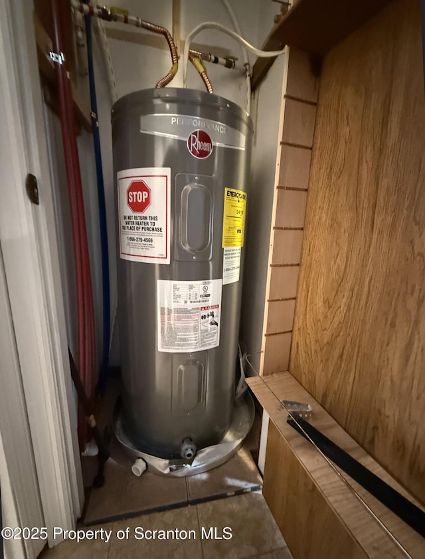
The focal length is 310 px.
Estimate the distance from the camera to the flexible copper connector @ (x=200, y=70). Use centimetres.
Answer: roughly 117.7 cm
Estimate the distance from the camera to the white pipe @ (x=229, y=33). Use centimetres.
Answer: roughly 111.0 cm
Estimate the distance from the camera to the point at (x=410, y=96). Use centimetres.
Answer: roughly 62.4 cm
